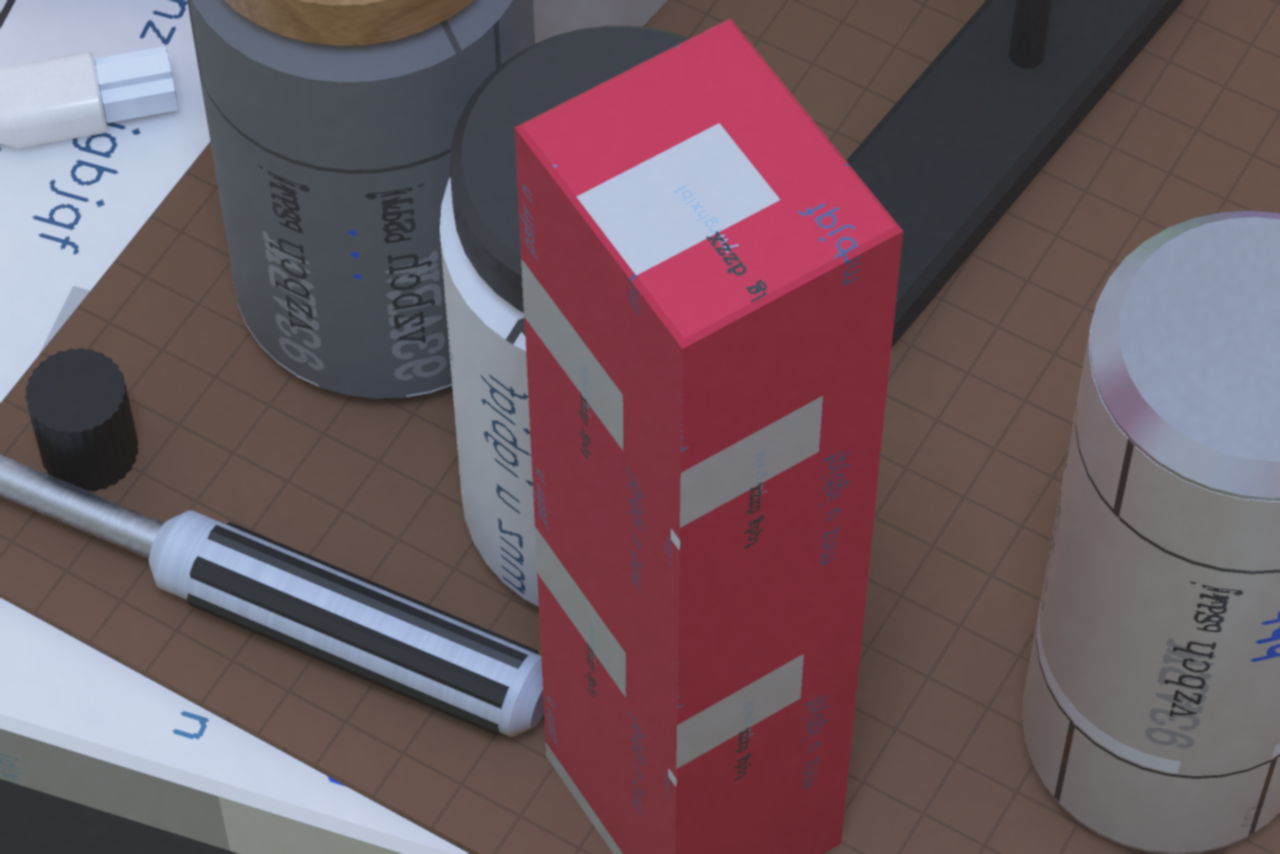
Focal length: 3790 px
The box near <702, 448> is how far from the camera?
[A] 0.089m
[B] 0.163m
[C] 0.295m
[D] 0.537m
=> [D] 0.537m
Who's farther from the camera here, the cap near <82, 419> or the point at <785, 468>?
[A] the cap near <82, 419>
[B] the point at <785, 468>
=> [A] the cap near <82, 419>
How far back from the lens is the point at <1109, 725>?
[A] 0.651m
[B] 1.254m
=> [A] 0.651m
